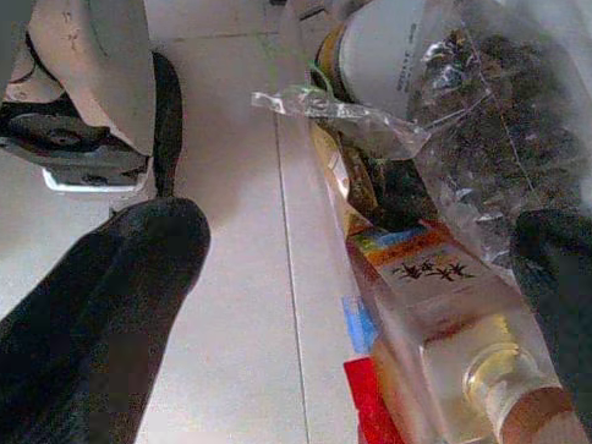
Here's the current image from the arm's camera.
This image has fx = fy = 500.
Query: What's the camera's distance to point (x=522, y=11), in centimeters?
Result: 23.0 cm
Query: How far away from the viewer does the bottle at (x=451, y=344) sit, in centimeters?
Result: 22.7 cm
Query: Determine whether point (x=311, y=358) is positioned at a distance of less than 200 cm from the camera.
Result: yes
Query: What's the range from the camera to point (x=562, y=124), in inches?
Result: 7.9 in
